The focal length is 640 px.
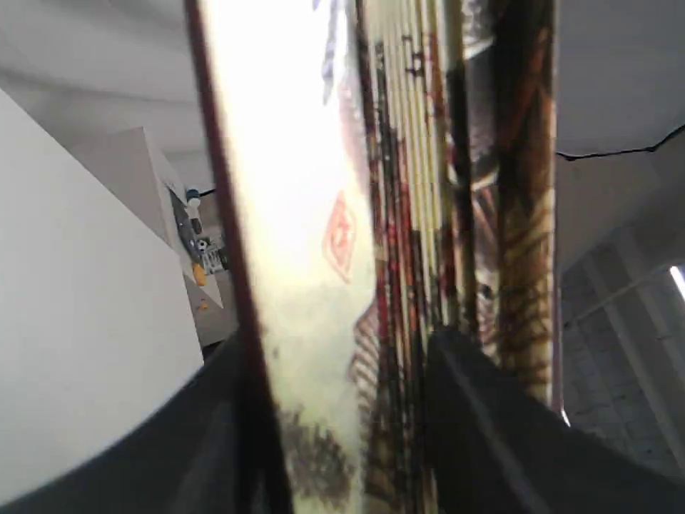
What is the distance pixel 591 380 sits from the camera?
15.198 ft

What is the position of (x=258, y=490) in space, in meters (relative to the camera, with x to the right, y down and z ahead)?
(-0.013, 0.037, 0.104)

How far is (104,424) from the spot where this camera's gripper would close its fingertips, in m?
0.330

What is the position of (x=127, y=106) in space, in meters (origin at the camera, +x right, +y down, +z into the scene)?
(-0.575, -0.402, 1.702)

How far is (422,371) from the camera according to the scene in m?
0.114

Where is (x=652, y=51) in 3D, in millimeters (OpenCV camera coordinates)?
(929, -618, 1913)

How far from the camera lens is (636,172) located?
13.025 feet

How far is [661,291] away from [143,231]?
3.900m

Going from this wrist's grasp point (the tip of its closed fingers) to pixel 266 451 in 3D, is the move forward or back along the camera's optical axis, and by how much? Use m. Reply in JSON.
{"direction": "back", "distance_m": 0.025}

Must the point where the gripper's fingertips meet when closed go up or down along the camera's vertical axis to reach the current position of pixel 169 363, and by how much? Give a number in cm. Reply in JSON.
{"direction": "down", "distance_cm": 7.5}

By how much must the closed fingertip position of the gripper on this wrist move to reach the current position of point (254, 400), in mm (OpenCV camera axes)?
(-14, -1, -26)

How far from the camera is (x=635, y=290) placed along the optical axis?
4.108 m

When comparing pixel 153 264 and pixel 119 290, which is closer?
pixel 119 290

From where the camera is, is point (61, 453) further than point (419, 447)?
Yes

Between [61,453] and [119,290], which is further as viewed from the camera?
[119,290]

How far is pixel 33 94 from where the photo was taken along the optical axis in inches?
61.06

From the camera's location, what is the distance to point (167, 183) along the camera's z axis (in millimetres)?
1752

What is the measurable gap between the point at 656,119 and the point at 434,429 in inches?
82.12

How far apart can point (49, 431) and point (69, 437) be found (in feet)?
0.071

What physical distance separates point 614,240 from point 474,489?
4.519 m

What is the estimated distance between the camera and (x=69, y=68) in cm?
151.3

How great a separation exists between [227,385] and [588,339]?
16.085ft

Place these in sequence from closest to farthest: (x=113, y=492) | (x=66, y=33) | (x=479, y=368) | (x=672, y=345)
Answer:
(x=113, y=492) < (x=479, y=368) < (x=66, y=33) < (x=672, y=345)

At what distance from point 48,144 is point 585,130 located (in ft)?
5.839

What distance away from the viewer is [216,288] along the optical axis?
1.925 m

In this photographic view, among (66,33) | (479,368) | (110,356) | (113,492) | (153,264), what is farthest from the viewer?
(66,33)

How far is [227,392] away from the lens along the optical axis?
0.298 feet
